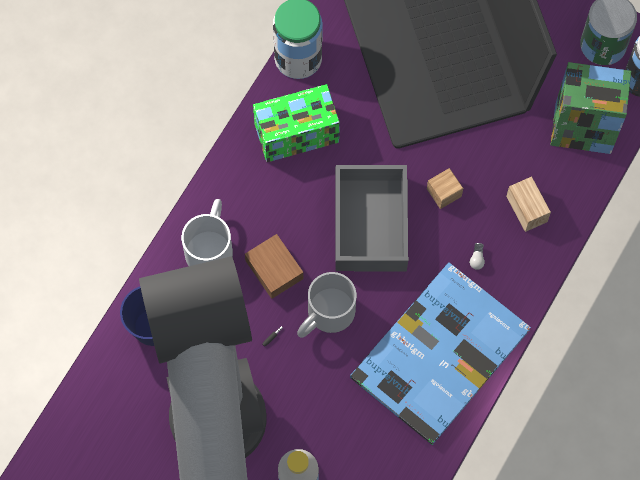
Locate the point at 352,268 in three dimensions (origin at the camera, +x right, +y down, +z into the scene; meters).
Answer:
(0.049, 0.043, 2.901)

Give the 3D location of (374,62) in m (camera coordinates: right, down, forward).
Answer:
(0.086, -0.280, 3.013)

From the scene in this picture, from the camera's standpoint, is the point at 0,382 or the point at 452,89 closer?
the point at 452,89

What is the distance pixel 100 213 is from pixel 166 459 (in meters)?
1.211

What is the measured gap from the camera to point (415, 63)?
301.3cm

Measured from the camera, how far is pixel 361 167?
2.912 meters

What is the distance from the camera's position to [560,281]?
2909 mm

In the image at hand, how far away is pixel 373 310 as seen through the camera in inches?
113.91

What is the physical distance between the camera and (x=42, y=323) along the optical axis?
3.868 m

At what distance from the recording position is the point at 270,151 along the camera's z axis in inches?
115.40

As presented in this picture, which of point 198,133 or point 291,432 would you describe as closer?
point 291,432

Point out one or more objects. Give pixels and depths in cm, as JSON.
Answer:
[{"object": "mug", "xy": [329, 304], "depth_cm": 289.2}, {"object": "book", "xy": [440, 353], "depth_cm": 285.4}]

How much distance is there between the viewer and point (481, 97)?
299.3 centimetres

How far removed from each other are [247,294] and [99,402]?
0.907 feet

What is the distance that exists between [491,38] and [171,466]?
0.845m

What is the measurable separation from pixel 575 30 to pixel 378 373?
65.4 centimetres

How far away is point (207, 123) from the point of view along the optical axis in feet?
13.158
